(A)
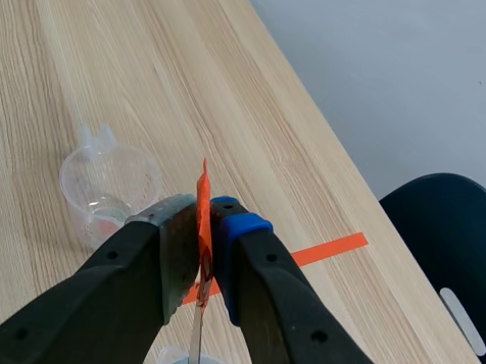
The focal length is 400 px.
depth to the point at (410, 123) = 1.033 meters
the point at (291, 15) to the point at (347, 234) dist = 0.573 meters
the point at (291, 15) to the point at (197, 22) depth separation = 0.193 meters
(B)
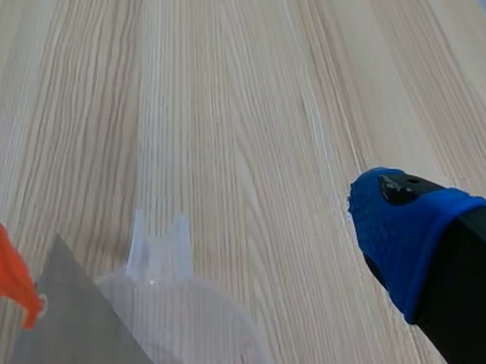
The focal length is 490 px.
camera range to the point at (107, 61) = 0.400 meters
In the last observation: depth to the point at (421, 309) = 0.095 meters
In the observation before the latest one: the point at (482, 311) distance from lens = 0.579 meters
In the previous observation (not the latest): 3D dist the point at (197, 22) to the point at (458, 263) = 0.589 meters
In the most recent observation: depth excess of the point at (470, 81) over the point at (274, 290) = 0.178 meters
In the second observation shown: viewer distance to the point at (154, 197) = 0.336 meters
